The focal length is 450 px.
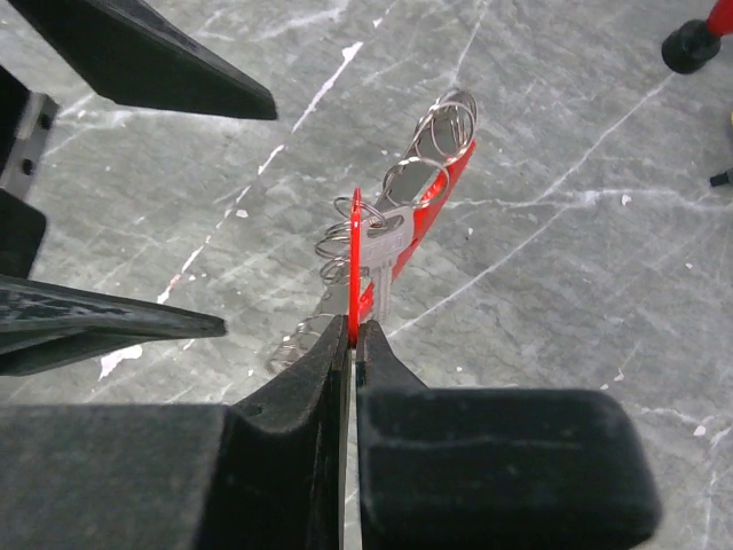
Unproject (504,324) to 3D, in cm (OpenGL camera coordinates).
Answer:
(10.1, -4.1, -35.0)

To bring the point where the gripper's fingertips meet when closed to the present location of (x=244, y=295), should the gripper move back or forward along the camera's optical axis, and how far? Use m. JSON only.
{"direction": "forward", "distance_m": 0.182}

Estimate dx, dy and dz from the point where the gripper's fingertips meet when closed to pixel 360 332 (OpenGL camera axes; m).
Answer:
(-0.001, 0.000, 0.023)

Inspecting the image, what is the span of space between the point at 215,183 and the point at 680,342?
1.287ft

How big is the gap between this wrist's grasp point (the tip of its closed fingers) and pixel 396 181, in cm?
5.5

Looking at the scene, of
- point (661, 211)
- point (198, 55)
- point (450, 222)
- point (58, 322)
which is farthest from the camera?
point (661, 211)

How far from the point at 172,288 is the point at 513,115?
12.07 inches

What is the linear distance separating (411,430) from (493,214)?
0.35 m

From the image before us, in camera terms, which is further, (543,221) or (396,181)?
(543,221)

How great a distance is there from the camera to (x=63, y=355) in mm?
152

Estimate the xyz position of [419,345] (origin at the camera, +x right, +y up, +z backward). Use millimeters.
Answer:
(34, -55, -340)

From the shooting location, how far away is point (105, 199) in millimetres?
331

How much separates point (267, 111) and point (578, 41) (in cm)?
34.7

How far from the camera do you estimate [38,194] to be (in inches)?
12.87

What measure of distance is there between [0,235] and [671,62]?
1.636 ft

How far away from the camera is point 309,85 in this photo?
0.36m

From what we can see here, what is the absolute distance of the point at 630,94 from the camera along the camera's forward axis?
1.301ft

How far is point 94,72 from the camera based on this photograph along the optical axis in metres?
0.17

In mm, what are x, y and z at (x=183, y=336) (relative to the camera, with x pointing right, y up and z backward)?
(-61, -20, -142)

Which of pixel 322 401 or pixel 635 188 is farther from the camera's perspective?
pixel 635 188

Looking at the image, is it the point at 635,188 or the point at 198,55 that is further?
the point at 635,188

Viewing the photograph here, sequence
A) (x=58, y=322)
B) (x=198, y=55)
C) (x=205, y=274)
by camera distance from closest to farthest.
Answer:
1. (x=58, y=322)
2. (x=198, y=55)
3. (x=205, y=274)

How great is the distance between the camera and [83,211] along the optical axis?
32.8cm

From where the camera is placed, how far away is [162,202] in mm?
336

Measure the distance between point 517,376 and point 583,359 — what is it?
0.06 meters

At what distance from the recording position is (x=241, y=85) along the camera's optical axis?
0.539 ft

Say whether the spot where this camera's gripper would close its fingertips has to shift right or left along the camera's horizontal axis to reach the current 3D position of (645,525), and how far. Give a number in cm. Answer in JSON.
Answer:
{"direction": "right", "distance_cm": 2.1}
